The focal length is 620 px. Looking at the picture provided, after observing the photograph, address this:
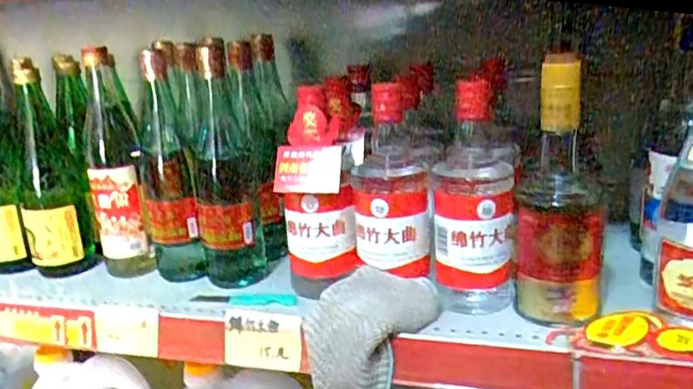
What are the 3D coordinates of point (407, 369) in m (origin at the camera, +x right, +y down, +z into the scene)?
(0.054, 0.154, 0.544)

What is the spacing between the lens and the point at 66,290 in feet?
2.50

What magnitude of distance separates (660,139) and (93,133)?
0.60m

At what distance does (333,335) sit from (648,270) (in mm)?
350

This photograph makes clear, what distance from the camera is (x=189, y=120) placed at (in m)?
0.70

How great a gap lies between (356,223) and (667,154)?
0.31 metres

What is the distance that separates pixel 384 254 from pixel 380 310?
7.0cm

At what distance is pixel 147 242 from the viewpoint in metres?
0.74

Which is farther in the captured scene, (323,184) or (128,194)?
(128,194)

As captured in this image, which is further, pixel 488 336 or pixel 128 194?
pixel 128 194

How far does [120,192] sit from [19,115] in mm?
152

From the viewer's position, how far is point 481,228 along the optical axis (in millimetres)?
591

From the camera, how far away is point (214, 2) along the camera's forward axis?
0.78 meters

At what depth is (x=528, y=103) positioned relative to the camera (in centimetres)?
65.7

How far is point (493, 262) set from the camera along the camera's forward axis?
59.8cm

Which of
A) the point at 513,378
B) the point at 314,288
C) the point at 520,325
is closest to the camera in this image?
the point at 513,378

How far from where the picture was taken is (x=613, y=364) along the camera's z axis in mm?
499

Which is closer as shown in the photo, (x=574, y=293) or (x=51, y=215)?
(x=574, y=293)

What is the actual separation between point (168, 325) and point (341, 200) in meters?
0.21

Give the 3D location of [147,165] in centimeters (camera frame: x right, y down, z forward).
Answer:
(-22.7, -3.3, 70.6)

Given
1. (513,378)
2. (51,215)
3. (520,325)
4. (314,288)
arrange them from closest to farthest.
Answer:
(513,378), (520,325), (314,288), (51,215)

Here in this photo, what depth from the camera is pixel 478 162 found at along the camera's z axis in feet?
1.96

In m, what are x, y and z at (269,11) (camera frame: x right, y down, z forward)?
(-0.091, -0.216, 0.730)
